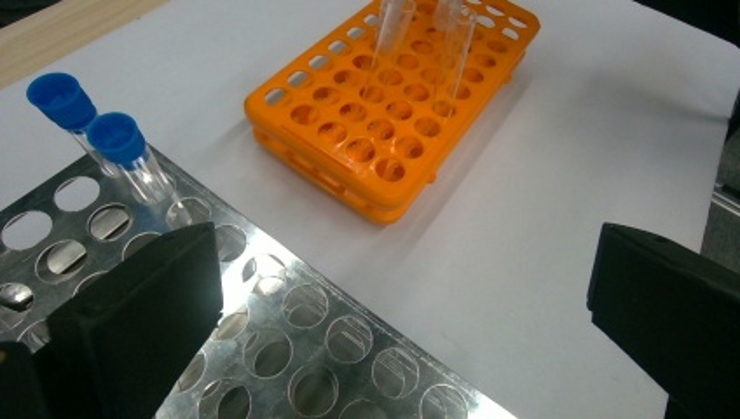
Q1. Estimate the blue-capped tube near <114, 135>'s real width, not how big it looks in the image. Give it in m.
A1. 0.015

